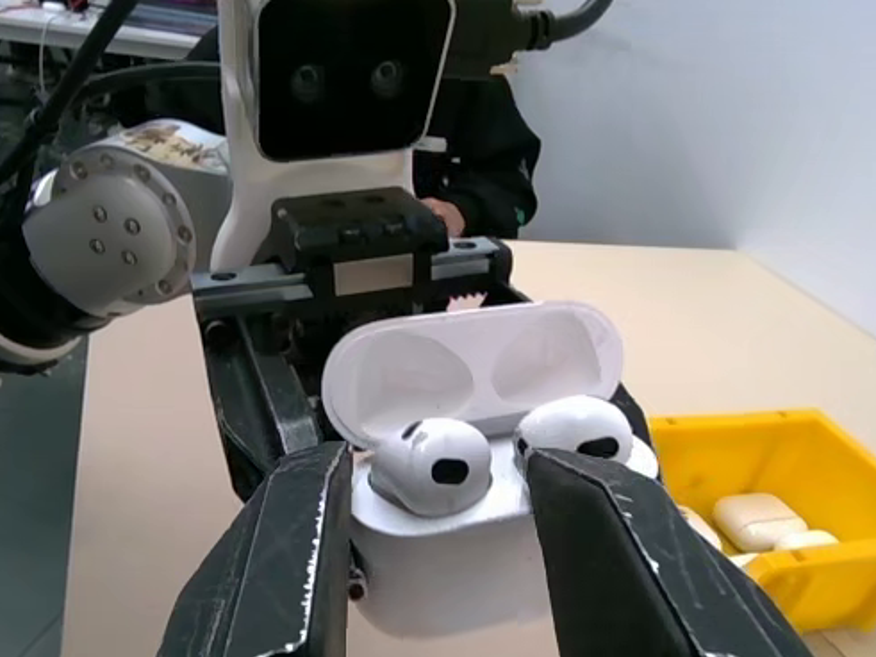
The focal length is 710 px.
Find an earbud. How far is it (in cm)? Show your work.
Position in the image: (432, 468)
Edges: (371, 467), (489, 467)
Apparent size = 489 − 371 = 118 px
Physical size ≈ 1.9 cm
Distance from the camera = focal length × physical size ÷ apparent size = 710 × 1.9 ÷ 118 = 11.4 cm
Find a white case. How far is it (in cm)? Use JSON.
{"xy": [516, 357], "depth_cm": 12.8}
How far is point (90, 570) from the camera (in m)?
0.343
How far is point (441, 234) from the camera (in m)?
0.159
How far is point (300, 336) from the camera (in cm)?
15.7
